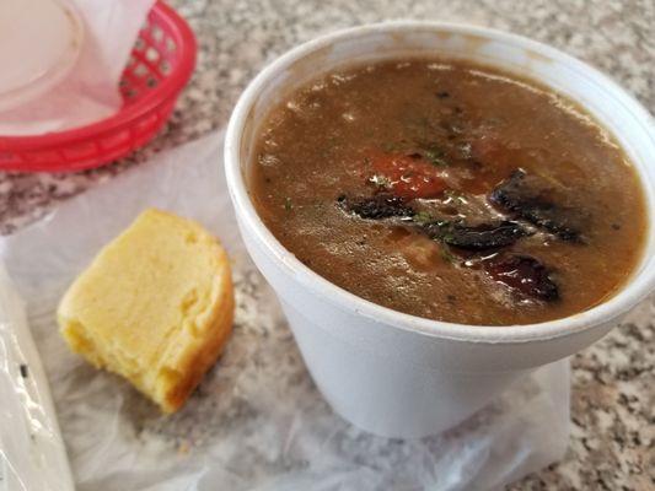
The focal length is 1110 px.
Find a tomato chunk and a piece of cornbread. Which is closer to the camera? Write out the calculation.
Tomato chunk: at (408, 174), depth ≈ 28.0 cm
Piece of cornbread: at (154, 306), depth ≈ 31.8 cm
Comparison: 28.0 < 31.8
Answer: tomato chunk
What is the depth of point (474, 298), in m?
0.256
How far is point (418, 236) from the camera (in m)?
0.267
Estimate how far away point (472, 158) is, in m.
0.288
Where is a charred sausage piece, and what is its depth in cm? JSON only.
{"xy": [476, 235], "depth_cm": 26.7}
